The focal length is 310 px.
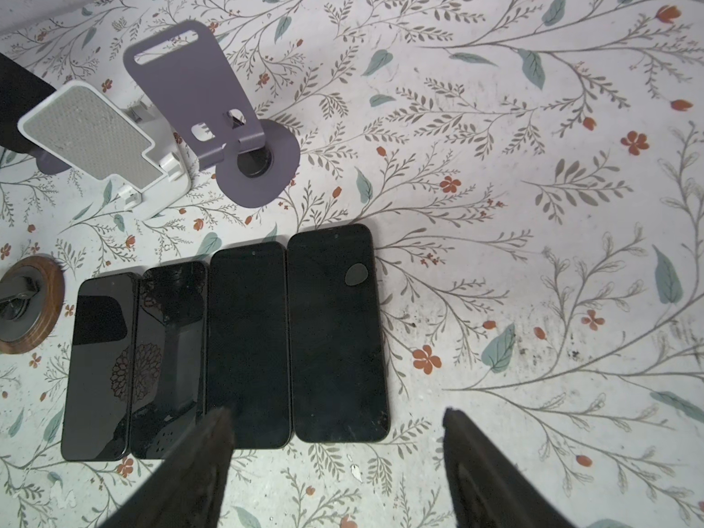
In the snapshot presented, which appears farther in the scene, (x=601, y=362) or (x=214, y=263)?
(x=214, y=263)

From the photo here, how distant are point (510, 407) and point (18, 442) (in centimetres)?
42.3

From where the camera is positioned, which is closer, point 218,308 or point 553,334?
point 553,334

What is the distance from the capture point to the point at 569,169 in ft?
0.755

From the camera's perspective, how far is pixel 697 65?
0.228 metres

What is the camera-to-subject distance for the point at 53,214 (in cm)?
32.4

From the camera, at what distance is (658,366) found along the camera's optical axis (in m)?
0.198

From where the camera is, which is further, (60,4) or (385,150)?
(60,4)

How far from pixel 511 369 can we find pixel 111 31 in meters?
0.564

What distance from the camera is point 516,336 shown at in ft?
0.706

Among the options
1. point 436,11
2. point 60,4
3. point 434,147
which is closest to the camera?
point 434,147

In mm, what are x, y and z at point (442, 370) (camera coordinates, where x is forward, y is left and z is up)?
(220, -63, -69)

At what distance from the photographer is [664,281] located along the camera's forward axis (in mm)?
206

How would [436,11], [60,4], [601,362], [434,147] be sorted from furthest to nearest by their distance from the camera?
[60,4]
[436,11]
[434,147]
[601,362]

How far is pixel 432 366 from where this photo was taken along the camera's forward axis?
22.1cm

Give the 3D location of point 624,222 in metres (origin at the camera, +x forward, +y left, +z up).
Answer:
(0.217, -0.185, 0.027)

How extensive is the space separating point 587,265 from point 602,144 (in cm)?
8.7

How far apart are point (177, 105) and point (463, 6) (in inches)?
10.25

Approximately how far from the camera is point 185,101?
7.87 inches

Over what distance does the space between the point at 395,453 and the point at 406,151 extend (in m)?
0.215

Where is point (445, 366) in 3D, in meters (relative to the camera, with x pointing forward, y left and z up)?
(0.220, -0.064, -0.066)

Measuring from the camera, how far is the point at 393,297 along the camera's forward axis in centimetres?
23.6

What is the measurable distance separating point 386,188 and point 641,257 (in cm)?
17.7
